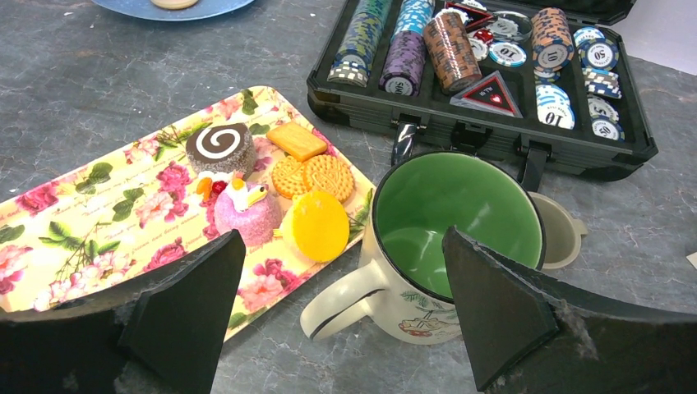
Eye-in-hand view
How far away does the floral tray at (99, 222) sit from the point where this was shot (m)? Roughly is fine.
I'd say 0.30 m.
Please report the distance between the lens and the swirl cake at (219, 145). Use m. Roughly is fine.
Roughly 0.31 m from the viewpoint.
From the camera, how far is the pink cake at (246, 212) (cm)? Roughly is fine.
It's roughly 28 cm from the lens.
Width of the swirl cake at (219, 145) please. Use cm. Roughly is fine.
roughly 6 cm
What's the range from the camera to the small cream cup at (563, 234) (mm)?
Roughly 277 mm from the viewpoint.
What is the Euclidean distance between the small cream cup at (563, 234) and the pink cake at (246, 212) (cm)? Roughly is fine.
They're about 25 cm apart.
